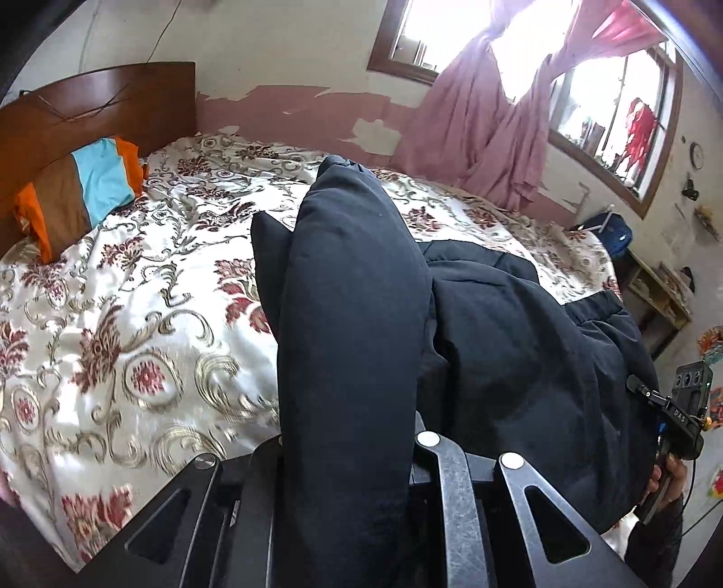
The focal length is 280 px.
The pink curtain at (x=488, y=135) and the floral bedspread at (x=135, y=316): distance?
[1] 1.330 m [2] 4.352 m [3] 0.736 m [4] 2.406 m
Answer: [1] 1.330 m
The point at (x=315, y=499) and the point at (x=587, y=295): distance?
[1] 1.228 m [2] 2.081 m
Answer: [1] 1.228 m
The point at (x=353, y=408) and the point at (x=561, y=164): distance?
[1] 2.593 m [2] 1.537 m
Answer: [2] 1.537 m
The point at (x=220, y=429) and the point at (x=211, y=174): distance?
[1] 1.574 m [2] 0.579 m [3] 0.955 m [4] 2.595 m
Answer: [3] 0.955 m
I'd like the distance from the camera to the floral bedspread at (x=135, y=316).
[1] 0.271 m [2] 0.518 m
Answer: [1] 0.271 m
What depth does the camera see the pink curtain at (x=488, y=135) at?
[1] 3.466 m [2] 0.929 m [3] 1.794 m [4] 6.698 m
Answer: [2] 0.929 m
